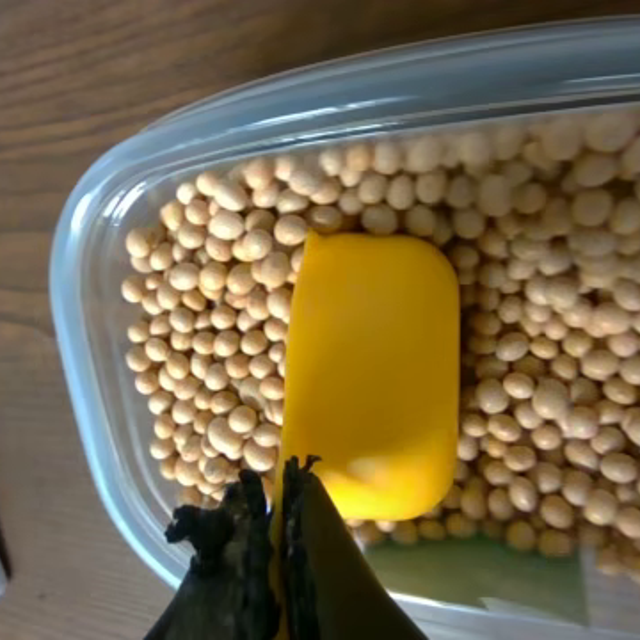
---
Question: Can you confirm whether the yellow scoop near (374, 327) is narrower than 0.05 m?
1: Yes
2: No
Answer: 1: Yes

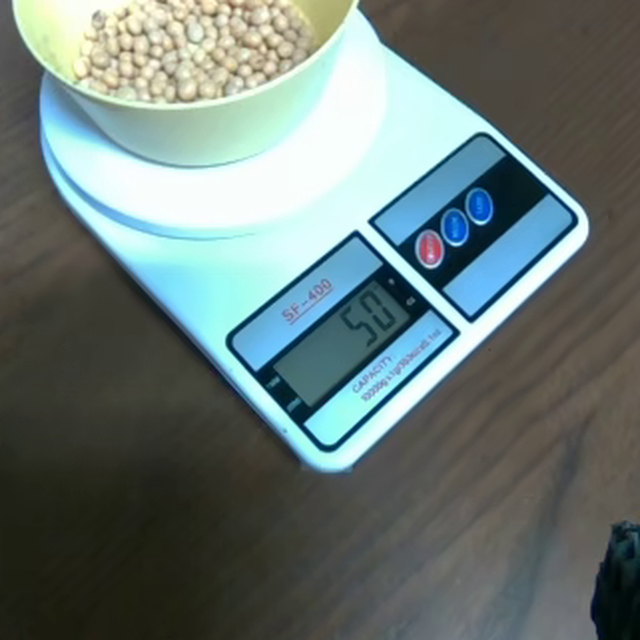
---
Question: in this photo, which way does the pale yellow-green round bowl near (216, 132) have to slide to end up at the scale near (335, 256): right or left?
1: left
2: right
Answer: 2: right

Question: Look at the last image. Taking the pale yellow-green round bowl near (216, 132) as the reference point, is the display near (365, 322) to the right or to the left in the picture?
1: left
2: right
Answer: 2: right

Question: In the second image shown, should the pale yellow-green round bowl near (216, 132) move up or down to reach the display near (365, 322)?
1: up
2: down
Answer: 2: down

